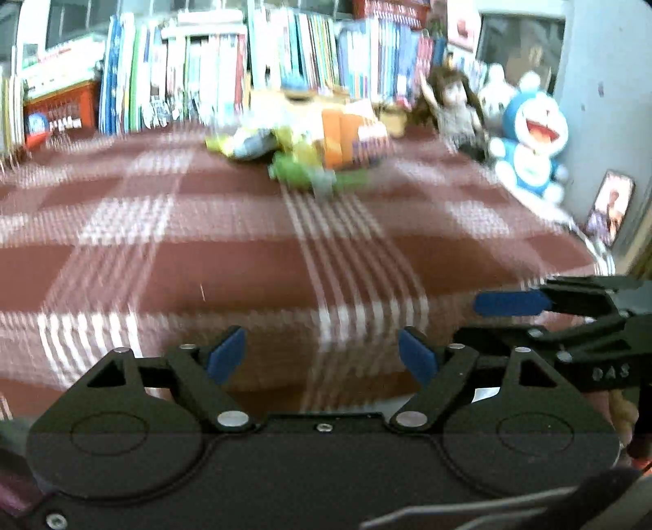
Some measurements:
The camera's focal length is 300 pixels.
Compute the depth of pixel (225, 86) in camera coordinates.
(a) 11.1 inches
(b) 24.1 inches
(b) 24.1 inches
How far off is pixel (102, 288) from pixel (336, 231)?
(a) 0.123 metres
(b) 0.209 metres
(b) 0.209 metres
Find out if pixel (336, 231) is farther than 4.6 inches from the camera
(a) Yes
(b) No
(a) Yes
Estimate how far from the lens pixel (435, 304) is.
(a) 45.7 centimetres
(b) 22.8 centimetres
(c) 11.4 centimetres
(b) 22.8 centimetres
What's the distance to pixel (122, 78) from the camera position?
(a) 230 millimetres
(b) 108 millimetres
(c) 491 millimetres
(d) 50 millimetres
(c) 491 millimetres
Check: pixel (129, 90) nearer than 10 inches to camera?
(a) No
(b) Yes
(a) No
